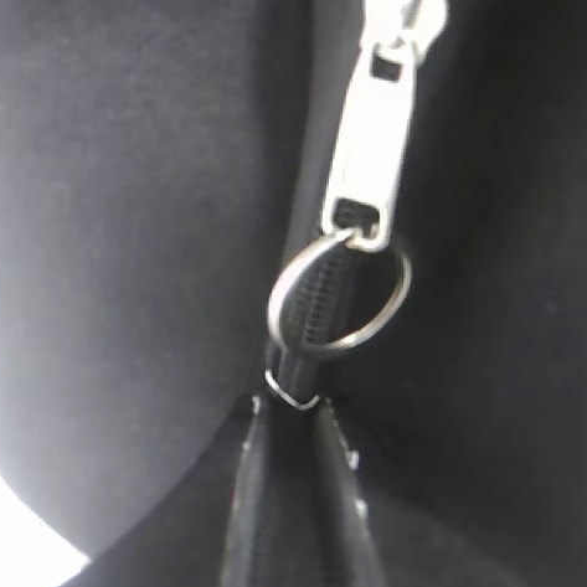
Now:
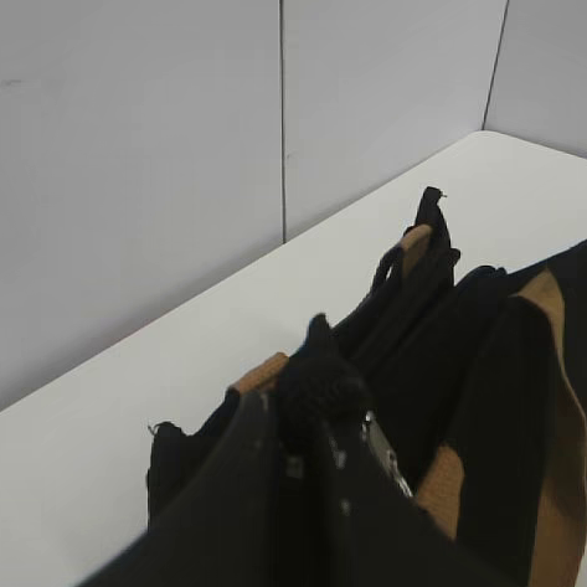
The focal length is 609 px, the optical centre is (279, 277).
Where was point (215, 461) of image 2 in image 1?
on the gripper
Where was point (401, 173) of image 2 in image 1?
out of view
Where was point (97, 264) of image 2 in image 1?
out of view
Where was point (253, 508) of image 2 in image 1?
on the gripper
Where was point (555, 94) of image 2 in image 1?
out of view
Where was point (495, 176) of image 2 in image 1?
out of view
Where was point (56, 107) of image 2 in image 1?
out of view
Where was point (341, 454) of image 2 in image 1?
on the gripper
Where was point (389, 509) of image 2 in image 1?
on the gripper
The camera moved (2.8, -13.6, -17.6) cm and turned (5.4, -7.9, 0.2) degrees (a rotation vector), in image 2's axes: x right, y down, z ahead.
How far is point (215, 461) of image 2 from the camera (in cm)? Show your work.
Match in image 1: it moves with the camera, so can't triangulate
Depth by eye ≈ 9.1 cm
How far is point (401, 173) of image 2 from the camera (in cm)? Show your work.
Match in image 1: out of view, so can't triangulate
Depth by eye ≈ 79.8 cm
